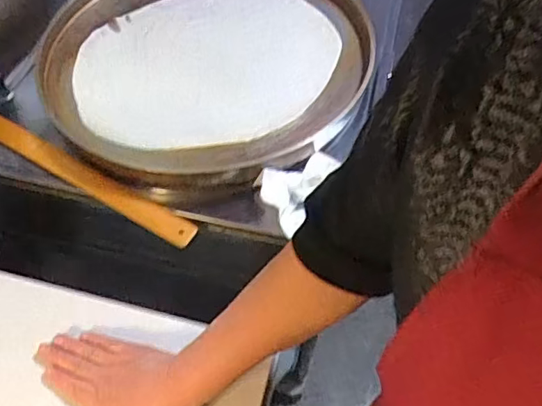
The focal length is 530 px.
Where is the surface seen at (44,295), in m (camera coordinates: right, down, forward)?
(-0.275, 0.112, 0.612)

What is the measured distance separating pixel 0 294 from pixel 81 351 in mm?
141

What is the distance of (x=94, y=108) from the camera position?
84.1 cm

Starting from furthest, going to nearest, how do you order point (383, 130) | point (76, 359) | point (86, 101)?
point (86, 101) → point (76, 359) → point (383, 130)

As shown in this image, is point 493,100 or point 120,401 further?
point 120,401

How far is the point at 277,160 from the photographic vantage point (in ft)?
2.62

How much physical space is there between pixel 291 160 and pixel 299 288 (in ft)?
1.23

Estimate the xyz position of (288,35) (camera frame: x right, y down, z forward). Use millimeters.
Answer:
(28, -306, 983)

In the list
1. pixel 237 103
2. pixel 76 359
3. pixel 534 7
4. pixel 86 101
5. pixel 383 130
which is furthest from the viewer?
pixel 237 103

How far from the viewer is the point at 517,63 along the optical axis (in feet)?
0.70

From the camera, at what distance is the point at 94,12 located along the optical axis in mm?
1025

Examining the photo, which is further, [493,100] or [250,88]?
[250,88]

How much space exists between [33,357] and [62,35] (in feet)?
2.16

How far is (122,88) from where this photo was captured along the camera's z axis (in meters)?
0.88

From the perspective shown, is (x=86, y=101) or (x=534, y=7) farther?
(x=86, y=101)

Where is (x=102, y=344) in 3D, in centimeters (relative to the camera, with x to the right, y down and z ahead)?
(-18.6, 15.6, 56.3)

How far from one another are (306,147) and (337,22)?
30.8cm

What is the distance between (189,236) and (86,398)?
0.29 metres

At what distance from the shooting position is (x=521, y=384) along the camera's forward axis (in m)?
0.22

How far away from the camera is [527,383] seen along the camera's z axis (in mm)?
213

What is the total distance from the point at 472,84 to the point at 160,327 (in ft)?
1.51

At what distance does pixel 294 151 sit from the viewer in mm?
804

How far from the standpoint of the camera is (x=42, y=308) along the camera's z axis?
1.979 ft
